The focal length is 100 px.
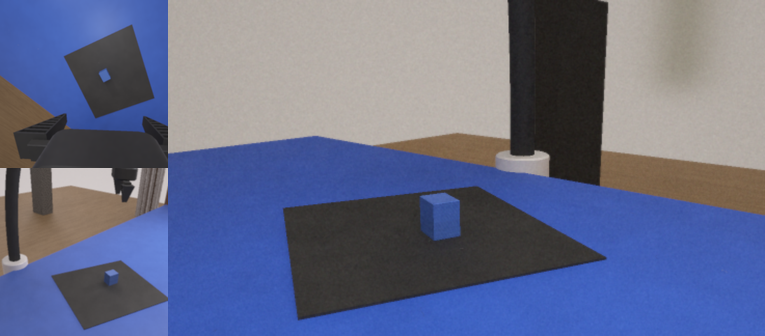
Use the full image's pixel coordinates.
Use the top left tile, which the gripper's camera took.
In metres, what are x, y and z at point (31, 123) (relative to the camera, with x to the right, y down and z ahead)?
(-0.679, 0.539, 1.561)

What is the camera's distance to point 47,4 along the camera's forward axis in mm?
359

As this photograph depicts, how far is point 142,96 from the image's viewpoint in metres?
0.38

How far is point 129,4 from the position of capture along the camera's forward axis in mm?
302

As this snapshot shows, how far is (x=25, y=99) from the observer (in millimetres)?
1460

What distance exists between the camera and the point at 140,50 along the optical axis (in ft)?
1.09

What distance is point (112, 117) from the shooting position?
431 millimetres

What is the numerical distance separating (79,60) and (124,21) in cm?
19.6

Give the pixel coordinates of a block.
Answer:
(104,75)

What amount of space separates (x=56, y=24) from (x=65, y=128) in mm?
1380

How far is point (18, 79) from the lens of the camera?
1.530ft

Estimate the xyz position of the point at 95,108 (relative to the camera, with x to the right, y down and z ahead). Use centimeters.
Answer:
(5.3, 10.2, 43.2)

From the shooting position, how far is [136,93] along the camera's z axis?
14.81 inches
